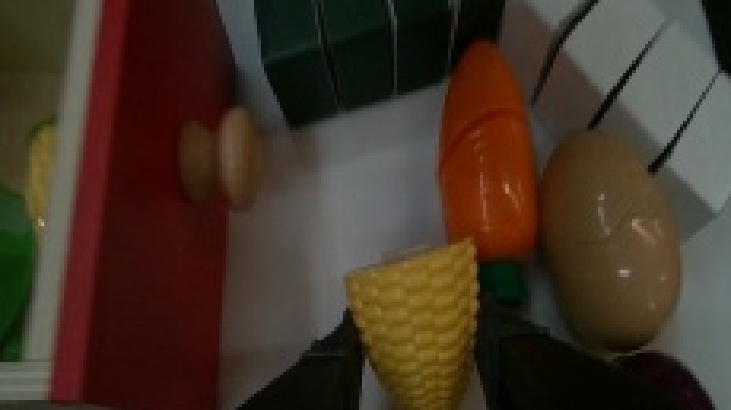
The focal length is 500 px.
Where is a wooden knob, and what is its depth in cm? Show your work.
Position in the image: (224, 160)
Edge pixels: (179, 158), (259, 158)
Apparent size = 259 − 179 = 80 px
Actual size ≈ 2.1 cm
Distance = focal length × actual size / apparent size = 500 × 2.1 / 80 = 13.1 cm
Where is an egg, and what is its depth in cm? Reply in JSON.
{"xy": [608, 236], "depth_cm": 14.8}
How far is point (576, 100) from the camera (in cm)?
17.5
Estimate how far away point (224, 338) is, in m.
0.180
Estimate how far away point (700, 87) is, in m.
0.165
